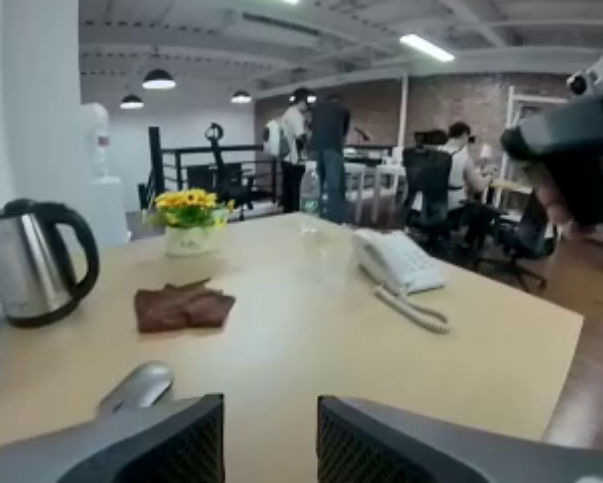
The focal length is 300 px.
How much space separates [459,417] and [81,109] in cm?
132.4

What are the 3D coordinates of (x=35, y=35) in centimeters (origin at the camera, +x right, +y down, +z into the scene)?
(-86.6, -71.7, 68.6)

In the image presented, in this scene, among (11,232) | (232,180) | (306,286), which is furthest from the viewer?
(232,180)

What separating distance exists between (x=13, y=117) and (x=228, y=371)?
1074 millimetres

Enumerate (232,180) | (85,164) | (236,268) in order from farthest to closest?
1. (232,180)
2. (85,164)
3. (236,268)

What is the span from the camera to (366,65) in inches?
214.59

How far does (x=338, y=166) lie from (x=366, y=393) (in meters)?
3.03

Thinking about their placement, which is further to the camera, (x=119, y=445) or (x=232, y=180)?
(x=232, y=180)

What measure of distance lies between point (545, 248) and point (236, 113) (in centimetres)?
573.5

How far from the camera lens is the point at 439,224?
8.494 ft

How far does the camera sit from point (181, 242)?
2.427ft

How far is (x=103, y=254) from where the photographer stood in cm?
74.2

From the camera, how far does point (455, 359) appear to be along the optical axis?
0.43 meters

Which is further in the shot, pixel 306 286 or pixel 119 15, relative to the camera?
pixel 119 15

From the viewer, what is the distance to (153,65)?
16.025ft

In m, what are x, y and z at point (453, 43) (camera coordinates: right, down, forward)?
(2.337, -2.980, 3.995)

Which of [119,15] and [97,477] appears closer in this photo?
[97,477]

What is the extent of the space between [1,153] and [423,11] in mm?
4733

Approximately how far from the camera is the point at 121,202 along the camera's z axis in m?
1.70

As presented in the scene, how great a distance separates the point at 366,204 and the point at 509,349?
3.86 m

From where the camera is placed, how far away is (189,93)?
543.1 cm

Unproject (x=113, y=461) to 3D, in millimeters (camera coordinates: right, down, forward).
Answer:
(-46, 56, 57)

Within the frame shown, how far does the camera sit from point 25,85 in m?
0.71
